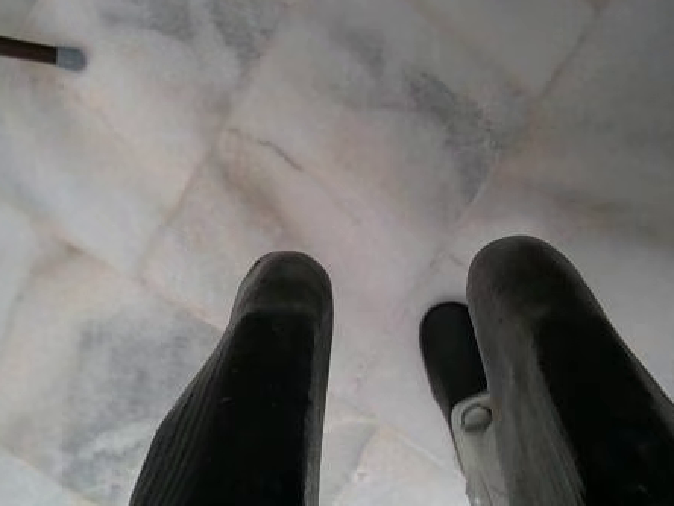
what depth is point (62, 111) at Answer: 727 mm.
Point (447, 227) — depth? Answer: 661 mm.
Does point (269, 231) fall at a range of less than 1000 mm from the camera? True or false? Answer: True.
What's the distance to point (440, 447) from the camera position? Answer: 661 mm.
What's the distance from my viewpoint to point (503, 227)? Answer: 653 mm.
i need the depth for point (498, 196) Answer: 654 mm.
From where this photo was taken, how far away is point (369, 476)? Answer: 670 mm.
